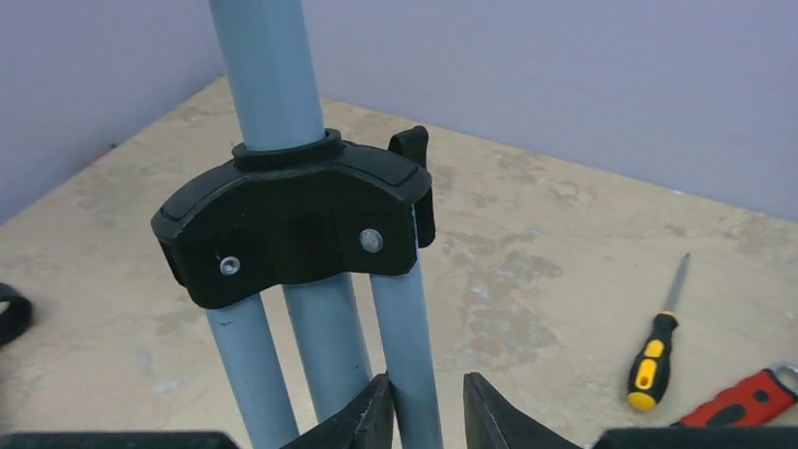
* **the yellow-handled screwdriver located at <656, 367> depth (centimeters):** 38.4
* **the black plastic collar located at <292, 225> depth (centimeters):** 10.9
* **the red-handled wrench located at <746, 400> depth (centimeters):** 38.0
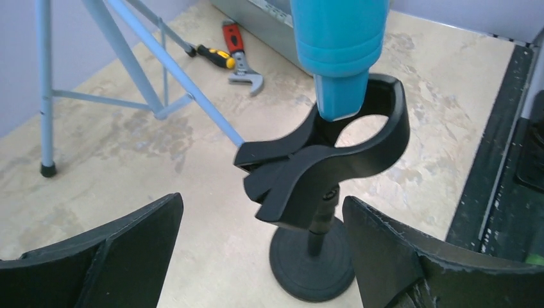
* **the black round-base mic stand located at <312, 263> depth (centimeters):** 32.8
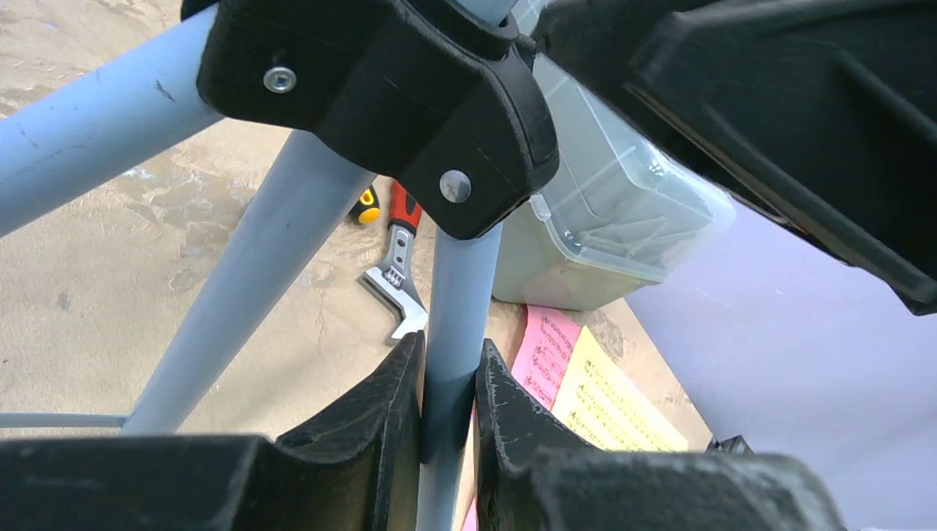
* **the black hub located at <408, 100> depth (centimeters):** 7.9
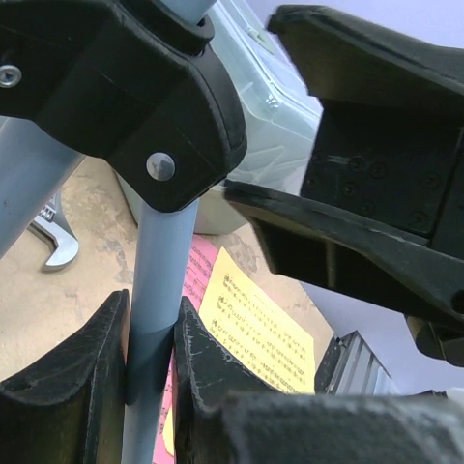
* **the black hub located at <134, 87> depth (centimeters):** 7.4
